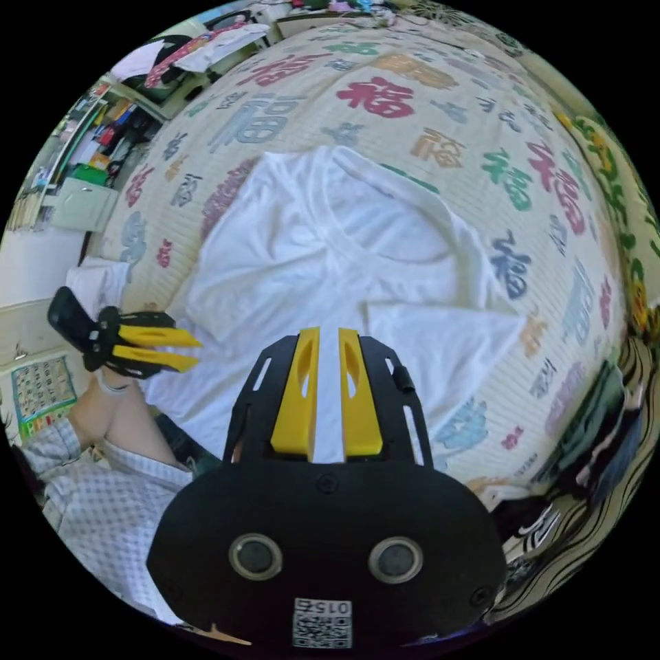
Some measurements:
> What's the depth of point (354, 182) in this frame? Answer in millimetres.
About 166 mm
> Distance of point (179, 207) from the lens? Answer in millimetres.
About 194 mm
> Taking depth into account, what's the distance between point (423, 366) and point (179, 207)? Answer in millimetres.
About 389 mm
